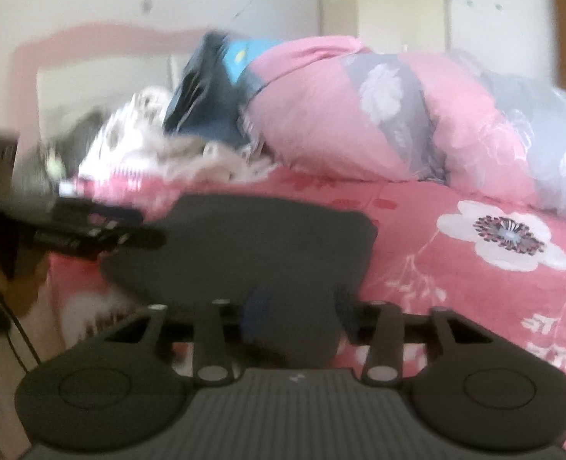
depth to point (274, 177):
64 cm
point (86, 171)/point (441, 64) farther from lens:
point (86, 171)
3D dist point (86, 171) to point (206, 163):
38 cm
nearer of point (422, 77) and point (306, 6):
point (422, 77)
